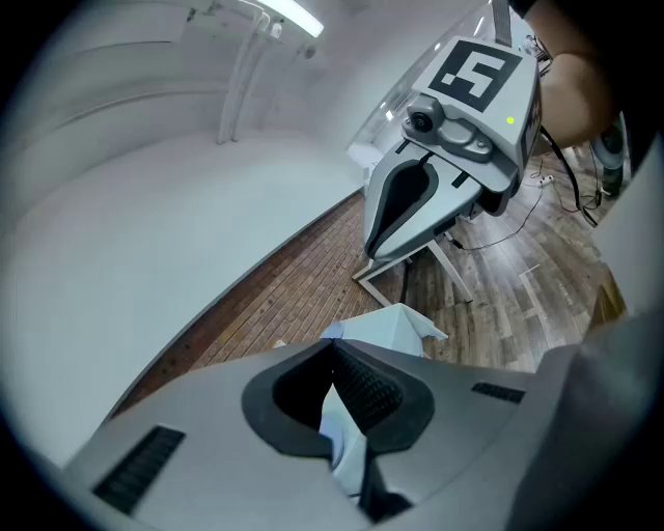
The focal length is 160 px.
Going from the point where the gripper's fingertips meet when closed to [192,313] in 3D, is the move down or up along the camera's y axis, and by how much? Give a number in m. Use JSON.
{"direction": "down", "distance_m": 0.207}

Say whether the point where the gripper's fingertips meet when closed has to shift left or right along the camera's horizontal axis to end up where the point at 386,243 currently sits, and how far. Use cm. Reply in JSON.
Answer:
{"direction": "right", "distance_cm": 3.6}

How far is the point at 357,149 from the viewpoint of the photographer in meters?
3.135

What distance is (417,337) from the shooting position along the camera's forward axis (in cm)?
76.6

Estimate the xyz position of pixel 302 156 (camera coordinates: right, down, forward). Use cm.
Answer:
(-40.4, -153.3, 197.6)

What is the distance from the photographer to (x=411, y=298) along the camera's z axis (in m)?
1.873

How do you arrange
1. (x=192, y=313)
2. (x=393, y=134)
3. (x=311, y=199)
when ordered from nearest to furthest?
(x=192, y=313) → (x=311, y=199) → (x=393, y=134)

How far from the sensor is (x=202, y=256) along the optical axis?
784mm

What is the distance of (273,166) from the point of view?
5.004 feet

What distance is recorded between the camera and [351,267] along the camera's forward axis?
5.482 ft

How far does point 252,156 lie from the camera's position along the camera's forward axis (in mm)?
1433

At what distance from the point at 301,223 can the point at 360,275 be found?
2.421ft

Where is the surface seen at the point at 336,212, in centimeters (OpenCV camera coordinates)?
(7.8, -68.0, 202.4)

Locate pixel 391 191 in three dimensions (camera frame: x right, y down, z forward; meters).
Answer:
(0.056, -0.066, 0.133)

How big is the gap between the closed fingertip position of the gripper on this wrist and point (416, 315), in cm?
76.5

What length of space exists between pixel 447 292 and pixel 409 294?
22.77 inches

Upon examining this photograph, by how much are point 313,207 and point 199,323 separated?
1.363 metres

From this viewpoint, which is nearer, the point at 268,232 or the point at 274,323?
the point at 274,323

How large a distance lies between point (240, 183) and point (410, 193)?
1.502 metres

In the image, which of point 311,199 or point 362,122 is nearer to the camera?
point 311,199

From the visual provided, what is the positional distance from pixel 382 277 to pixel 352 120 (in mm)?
2756

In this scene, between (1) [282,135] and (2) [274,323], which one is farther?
(1) [282,135]

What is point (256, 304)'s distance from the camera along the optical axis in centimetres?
98.6

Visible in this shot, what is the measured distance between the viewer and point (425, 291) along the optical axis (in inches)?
68.03

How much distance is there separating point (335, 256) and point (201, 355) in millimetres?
1362

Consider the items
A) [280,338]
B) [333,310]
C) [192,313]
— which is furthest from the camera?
[333,310]

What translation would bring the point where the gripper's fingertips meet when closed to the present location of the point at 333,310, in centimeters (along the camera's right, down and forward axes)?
(1.5, 34.7, 118.4)
